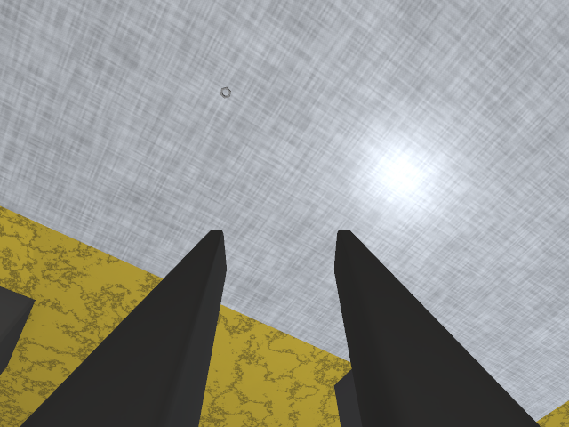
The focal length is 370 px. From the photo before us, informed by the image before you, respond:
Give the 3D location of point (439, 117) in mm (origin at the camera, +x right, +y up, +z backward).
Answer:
(166, 102, -394)

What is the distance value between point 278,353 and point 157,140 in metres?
1.446

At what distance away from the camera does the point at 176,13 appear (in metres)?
0.341

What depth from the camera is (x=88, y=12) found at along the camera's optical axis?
0.338 meters

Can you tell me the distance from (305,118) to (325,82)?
0.042 meters

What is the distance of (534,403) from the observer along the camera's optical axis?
0.635 meters

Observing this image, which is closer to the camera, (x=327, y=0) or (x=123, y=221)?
(x=327, y=0)

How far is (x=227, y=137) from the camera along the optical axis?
398mm

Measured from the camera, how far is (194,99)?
14.87 inches

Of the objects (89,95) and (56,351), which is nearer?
(89,95)

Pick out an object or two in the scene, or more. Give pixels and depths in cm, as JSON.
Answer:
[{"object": "nut", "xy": [223, 95], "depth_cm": 37.3}]

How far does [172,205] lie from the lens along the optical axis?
1.427 ft

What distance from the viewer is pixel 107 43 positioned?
0.351m

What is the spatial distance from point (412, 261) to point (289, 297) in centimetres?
17.0

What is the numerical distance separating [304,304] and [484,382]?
1.513 ft

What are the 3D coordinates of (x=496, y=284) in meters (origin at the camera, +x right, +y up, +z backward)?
(0.291, -0.097, -0.506)

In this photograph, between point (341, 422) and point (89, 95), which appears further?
point (341, 422)

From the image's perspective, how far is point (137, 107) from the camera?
14.96 inches
